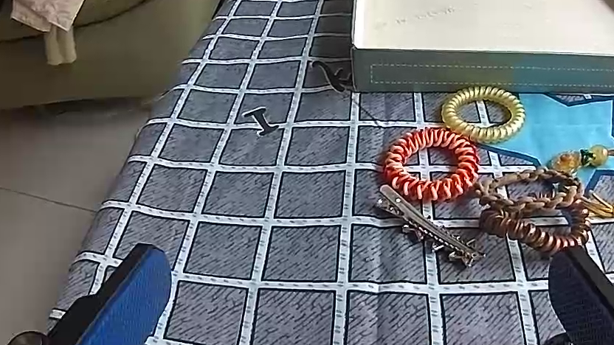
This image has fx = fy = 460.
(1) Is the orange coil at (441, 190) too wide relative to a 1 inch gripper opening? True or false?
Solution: True
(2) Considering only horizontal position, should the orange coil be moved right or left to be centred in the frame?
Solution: Left
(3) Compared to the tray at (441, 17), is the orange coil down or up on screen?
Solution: Down
